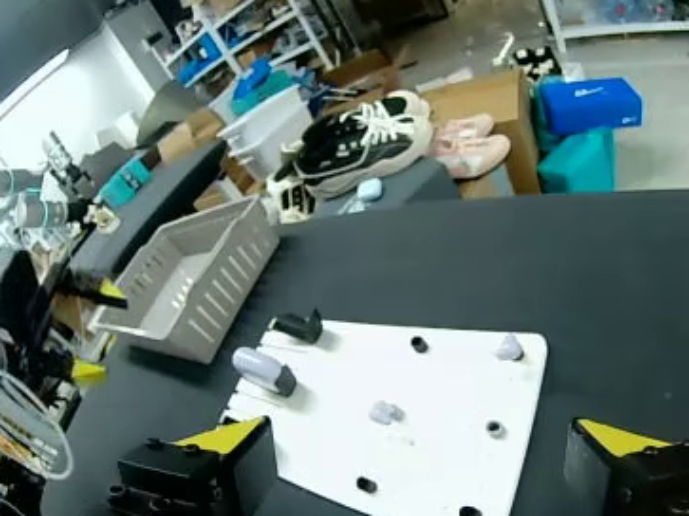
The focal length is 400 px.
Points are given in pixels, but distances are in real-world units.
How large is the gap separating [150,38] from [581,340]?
5.717m

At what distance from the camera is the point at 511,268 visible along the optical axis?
33.2 centimetres

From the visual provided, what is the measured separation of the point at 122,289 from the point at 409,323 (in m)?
0.591

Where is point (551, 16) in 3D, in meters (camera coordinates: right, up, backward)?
(1.407, 1.824, -2.258)

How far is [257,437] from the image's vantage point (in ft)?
0.317

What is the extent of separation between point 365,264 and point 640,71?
2.416 metres

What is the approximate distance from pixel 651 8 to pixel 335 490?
3.217m

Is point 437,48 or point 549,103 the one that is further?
point 437,48

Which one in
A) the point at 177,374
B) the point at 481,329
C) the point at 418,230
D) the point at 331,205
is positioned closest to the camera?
the point at 481,329

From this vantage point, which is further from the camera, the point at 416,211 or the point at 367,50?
the point at 367,50

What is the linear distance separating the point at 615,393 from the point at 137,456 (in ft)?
0.869

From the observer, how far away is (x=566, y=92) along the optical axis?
1.099 m

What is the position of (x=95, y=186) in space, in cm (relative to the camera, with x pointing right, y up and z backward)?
(-141.2, 40.2, -191.2)

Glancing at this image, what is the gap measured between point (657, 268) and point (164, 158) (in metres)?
2.672

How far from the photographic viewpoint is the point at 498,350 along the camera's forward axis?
10.34 inches

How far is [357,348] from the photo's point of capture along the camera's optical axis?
354 mm

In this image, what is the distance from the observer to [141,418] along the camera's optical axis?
19.28 inches

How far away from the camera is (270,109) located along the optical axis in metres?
1.849

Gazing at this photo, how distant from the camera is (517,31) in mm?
2970

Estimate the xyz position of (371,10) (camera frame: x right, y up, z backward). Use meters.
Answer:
(0.163, 2.673, -3.733)

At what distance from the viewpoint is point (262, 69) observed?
2.539 m

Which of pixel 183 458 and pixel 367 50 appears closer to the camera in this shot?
pixel 183 458

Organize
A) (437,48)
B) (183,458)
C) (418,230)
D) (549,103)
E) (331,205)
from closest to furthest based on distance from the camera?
(183,458), (418,230), (331,205), (549,103), (437,48)
